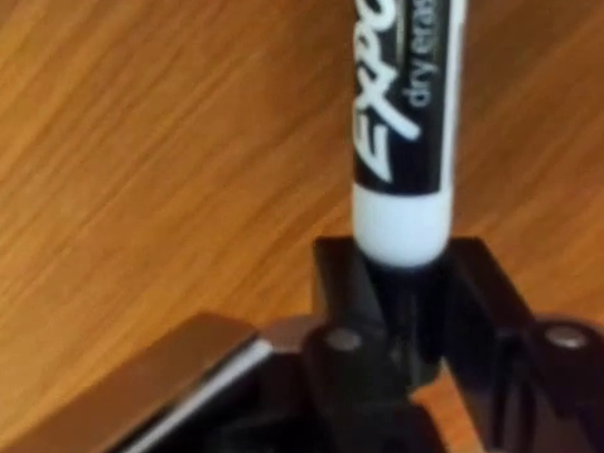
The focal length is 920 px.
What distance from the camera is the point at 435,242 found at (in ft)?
0.538

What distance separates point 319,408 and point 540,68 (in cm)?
10.5

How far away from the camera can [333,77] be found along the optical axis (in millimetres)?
185

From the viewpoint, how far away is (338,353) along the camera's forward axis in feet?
0.395

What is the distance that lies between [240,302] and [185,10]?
0.080 metres

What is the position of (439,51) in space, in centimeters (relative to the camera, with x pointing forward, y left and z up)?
(14.6, -2.2, 2.8)

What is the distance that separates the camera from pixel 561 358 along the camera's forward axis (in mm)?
124

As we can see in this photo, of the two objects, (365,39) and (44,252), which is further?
(44,252)

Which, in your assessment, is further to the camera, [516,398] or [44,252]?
[44,252]

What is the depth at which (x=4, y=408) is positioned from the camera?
25.0 cm

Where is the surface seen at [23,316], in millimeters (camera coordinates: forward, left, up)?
(227, 69, -22)

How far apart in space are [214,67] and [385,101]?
0.151 feet

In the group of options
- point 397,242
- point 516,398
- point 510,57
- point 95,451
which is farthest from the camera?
point 510,57

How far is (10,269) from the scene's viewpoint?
0.709 ft

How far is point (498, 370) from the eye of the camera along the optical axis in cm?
13.8

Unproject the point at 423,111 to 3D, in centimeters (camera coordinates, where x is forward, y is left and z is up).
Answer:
(15.0, -1.9, 1.9)

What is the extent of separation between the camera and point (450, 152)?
158 millimetres

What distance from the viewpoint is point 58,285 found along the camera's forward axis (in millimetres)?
221

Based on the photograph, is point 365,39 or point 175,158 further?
point 175,158

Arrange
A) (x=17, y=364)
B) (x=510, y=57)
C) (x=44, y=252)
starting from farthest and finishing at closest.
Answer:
(x=17, y=364) > (x=44, y=252) > (x=510, y=57)

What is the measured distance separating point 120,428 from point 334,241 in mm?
72

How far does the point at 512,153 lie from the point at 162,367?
0.351ft

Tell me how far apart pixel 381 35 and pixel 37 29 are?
0.070 metres
